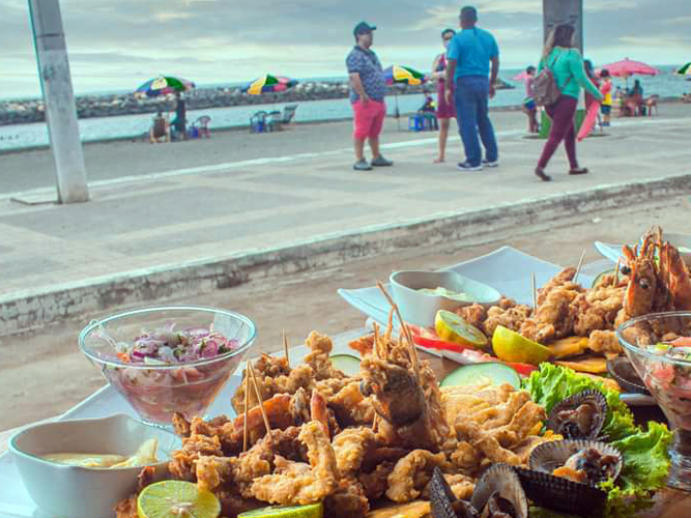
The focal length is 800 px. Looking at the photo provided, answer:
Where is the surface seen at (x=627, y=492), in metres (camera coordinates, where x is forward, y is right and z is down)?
(1.25, 0.45, 0.38)

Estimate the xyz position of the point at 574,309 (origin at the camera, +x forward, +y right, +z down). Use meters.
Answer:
(2.09, 0.61, 0.14)

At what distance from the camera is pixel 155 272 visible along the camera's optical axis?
670 cm

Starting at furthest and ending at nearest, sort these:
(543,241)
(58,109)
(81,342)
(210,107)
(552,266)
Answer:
(210,107)
(58,109)
(543,241)
(552,266)
(81,342)

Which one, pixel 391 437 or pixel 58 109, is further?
pixel 58 109

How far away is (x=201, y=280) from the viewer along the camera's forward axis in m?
6.90

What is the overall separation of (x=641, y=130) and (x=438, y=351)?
18.9 m

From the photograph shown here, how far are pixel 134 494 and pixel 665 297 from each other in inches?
49.9

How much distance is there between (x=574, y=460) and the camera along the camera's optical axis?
129cm

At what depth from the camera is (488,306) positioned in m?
2.28

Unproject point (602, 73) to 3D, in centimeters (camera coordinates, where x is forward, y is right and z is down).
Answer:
(2268, 749, -543)

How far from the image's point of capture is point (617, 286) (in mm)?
2239

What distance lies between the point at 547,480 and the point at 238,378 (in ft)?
3.17

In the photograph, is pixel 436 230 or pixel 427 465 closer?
pixel 427 465

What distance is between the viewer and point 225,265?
703 centimetres

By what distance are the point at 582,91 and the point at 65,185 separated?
1014cm

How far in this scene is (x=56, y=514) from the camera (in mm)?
1305

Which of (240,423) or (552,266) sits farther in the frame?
(552,266)

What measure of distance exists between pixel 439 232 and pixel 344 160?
6.71 meters

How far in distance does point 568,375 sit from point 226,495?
74 centimetres

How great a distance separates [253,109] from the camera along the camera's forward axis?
62365 mm

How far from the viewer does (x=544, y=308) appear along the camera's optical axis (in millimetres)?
2091

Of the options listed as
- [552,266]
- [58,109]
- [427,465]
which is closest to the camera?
[427,465]
